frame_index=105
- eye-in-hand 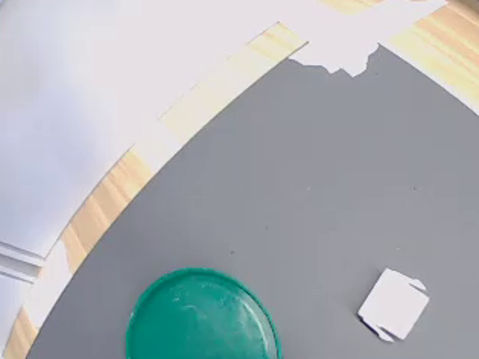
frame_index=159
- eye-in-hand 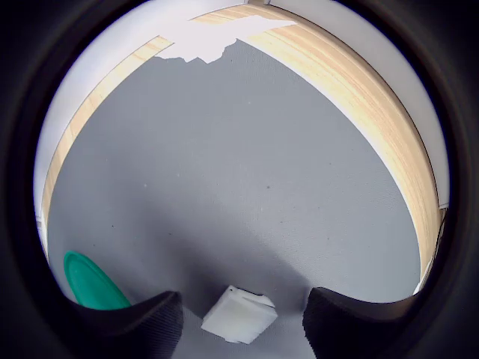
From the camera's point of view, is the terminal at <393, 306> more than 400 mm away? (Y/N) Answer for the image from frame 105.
N.

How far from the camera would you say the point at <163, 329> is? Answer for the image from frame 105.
208 mm.

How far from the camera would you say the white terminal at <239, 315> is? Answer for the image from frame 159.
70 mm.

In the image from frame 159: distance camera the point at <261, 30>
111 mm.

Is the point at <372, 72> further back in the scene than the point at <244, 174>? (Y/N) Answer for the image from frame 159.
Y.

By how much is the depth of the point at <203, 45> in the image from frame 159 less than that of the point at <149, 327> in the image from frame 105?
106 mm.

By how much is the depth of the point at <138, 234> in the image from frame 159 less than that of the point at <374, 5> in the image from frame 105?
182 mm.

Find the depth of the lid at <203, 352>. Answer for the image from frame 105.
199 mm.

